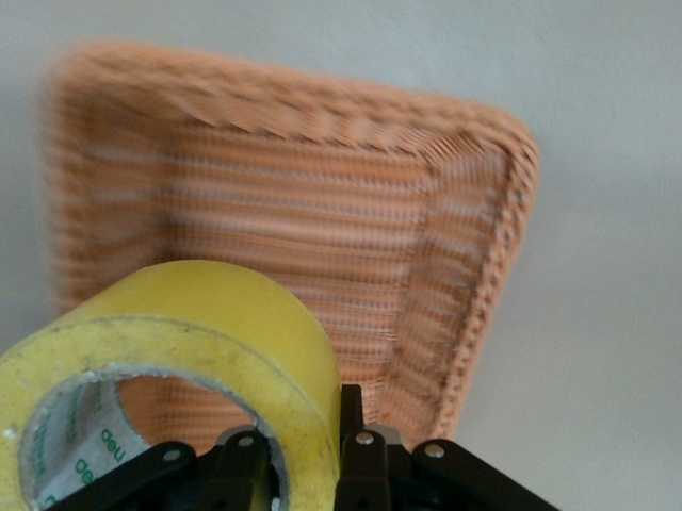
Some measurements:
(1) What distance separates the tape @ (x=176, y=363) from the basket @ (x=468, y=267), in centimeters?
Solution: 19.6 centimeters
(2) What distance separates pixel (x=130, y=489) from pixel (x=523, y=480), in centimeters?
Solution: 40.7 centimeters
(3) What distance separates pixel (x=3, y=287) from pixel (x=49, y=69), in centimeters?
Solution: 14.8 centimeters
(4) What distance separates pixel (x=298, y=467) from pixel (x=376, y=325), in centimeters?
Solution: 19.9 centimeters
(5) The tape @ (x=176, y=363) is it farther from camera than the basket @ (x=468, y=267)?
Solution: no
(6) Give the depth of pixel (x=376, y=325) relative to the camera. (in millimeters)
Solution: 310 millimeters
